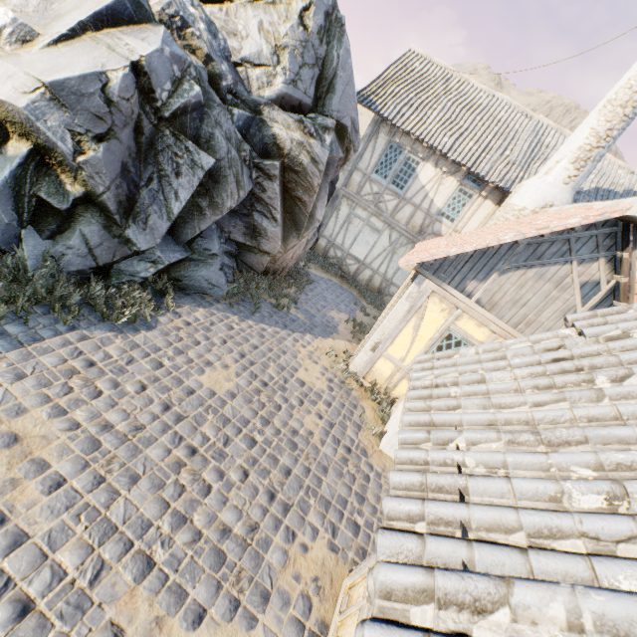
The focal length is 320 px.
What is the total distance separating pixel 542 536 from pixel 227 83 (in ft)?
29.3

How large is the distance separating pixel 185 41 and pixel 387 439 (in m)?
9.12

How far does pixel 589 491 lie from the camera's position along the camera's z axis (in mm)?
1384

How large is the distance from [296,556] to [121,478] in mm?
2335

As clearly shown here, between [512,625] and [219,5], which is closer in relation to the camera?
[512,625]

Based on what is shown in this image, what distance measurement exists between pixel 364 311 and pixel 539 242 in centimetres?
649

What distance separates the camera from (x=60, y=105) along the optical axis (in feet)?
16.4

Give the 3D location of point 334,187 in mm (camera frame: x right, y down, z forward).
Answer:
(694, -5535, 13469)

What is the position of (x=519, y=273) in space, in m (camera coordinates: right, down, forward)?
(3.85, -0.87, 6.11)

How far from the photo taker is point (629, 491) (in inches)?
52.4

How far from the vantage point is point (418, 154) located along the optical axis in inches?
456

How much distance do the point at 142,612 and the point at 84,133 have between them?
6.52 metres

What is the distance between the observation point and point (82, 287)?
5789 millimetres

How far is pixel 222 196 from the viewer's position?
7.13 m

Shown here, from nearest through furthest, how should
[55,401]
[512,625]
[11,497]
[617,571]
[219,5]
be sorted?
1. [512,625]
2. [617,571]
3. [11,497]
4. [55,401]
5. [219,5]

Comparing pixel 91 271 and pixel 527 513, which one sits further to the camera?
pixel 91 271

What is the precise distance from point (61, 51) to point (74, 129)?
4.35 ft

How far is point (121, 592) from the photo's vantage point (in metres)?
3.00

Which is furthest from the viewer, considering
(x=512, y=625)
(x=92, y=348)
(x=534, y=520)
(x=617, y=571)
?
(x=92, y=348)

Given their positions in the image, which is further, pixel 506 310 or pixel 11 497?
pixel 506 310

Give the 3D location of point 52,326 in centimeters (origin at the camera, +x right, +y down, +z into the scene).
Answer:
(-405, 13, 484)

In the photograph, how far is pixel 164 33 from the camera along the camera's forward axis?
19.4 ft

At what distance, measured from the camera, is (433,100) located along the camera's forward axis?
12.1m
